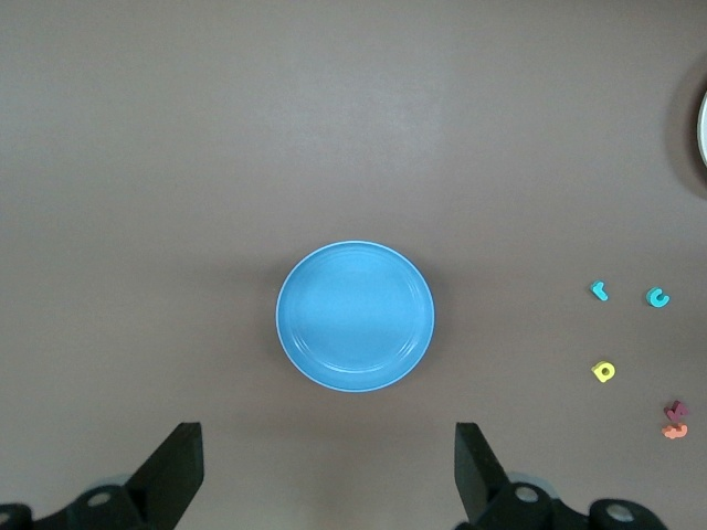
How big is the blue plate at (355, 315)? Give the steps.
Real span ≈ 19.7 cm
Edge pixels: (276, 316), (433, 316)
Span in the image = 433 - 276 = 157 px
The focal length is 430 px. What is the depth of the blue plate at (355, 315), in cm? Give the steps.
Depth = focal length × real span / span in the image = 430 × 19.7 / 157 = 54.0 cm
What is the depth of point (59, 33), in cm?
49.2
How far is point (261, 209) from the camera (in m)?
0.532
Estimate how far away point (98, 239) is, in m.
0.540
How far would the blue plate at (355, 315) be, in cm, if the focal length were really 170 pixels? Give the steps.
Depth = focal length × real span / span in the image = 170 × 19.7 / 157 = 21.3 cm
